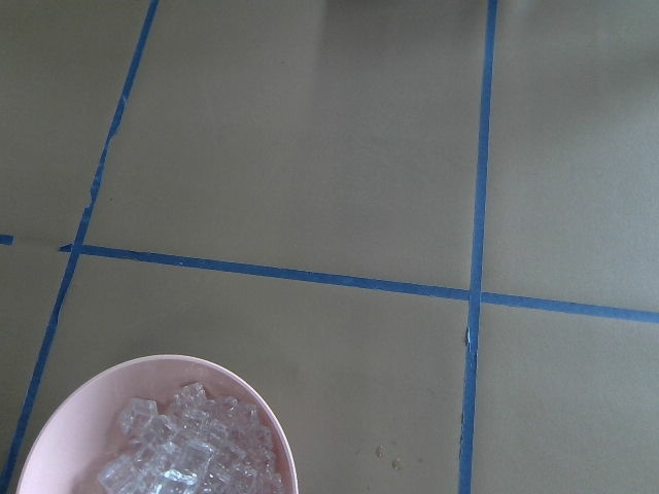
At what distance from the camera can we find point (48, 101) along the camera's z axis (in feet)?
1.801

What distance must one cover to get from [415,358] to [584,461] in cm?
16.3

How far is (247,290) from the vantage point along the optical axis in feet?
1.532

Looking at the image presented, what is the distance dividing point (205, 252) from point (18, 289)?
0.194 m

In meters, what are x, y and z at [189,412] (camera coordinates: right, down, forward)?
(-0.118, 0.140, 0.399)

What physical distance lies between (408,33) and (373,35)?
0.040 m

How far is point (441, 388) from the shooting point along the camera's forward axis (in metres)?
0.429

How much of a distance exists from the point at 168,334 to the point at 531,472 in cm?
34.9

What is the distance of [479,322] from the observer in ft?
1.457

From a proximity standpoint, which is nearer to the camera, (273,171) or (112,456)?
(112,456)

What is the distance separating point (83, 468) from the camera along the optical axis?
1.264 ft

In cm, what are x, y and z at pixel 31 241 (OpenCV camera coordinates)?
(-31.3, -0.4, 49.7)

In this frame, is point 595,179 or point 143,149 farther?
point 143,149

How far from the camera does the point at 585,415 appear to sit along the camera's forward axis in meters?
0.415

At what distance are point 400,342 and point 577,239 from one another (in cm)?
20.0

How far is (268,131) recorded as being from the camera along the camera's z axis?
1.702 ft

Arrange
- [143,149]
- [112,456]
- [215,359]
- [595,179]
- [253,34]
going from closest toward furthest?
[112,456]
[215,359]
[595,179]
[143,149]
[253,34]

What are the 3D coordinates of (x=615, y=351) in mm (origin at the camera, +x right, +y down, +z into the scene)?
(257, 96, 429)

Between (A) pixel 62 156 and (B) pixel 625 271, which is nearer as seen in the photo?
(B) pixel 625 271

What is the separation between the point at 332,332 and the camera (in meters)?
0.450

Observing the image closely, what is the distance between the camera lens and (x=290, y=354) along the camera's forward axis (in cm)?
44.6

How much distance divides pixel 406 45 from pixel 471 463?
1.431ft

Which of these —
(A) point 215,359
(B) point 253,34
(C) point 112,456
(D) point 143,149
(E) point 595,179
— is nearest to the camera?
(C) point 112,456
